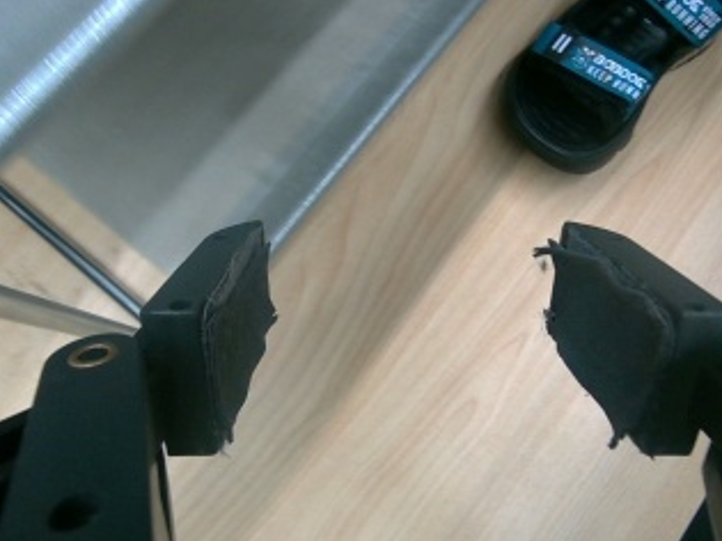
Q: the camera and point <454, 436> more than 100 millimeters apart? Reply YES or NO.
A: YES
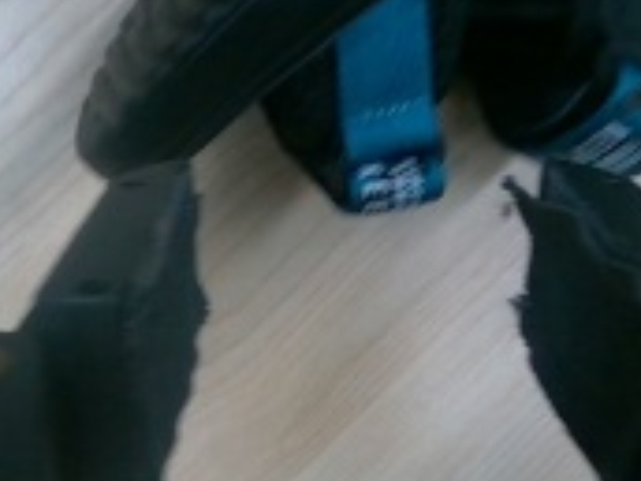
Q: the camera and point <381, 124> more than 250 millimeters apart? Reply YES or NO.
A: NO
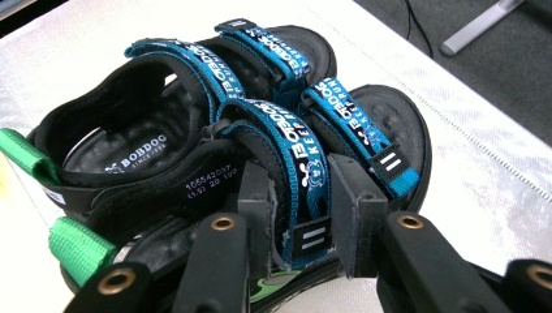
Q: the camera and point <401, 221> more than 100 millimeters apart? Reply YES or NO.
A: NO
